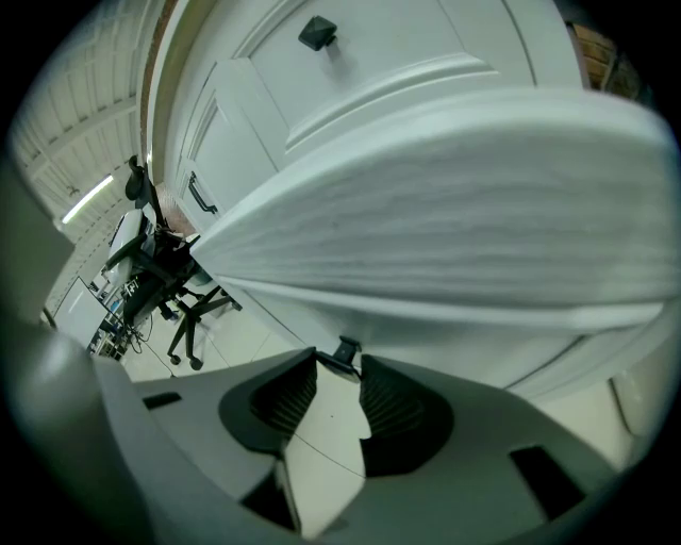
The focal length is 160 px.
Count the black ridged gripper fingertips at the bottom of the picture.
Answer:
two
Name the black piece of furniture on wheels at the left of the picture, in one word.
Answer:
chair
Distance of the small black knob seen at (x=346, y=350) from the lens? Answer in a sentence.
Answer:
It's 10.0 cm away.
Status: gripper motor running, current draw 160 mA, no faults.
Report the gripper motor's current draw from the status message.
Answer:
160 mA
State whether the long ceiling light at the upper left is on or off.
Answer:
on
